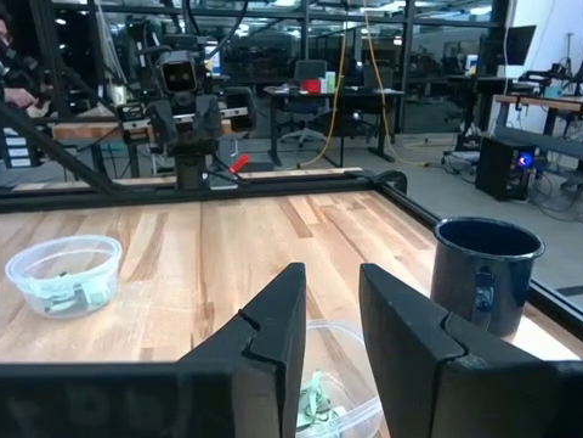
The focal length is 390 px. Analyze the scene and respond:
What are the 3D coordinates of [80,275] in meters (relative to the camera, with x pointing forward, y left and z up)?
(0.390, 0.205, -0.055)

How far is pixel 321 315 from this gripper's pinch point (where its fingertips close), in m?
0.31

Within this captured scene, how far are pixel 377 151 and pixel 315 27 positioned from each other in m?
1.42

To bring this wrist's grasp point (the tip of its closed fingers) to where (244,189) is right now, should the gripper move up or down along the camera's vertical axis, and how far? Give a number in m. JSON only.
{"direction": "up", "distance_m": 0.075}

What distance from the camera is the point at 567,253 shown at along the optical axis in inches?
91.96

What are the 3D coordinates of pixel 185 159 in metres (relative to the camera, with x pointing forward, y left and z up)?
(0.726, 0.192, 0.107)

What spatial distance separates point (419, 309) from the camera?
7.7 cm

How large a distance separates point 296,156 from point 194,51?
3.24 m

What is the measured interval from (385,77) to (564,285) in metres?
2.83

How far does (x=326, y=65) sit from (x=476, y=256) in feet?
11.54

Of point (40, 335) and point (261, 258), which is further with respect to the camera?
point (261, 258)

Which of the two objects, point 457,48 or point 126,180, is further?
point 457,48

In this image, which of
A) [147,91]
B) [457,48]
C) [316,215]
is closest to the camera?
[147,91]

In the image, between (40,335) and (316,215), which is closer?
(40,335)

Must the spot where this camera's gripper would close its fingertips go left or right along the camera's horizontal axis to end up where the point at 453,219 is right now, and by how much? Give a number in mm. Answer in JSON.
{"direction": "right", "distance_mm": 161}

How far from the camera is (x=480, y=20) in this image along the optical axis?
411.0 centimetres

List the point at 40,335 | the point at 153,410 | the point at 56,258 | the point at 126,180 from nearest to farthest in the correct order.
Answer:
1. the point at 153,410
2. the point at 40,335
3. the point at 56,258
4. the point at 126,180

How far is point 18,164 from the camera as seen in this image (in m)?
1.55

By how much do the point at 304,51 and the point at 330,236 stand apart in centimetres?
384.5

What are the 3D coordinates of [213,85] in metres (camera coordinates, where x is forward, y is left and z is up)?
(0.598, 0.117, 0.200)

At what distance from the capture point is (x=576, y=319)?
0.38 metres

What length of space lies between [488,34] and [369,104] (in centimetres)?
147.2

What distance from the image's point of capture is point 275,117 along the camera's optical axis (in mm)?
3652

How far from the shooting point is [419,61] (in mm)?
4249

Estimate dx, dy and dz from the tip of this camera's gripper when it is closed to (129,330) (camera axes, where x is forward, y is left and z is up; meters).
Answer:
(0.278, 0.170, -0.089)

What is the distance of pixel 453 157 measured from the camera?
3877 millimetres

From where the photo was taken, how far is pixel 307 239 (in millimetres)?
586
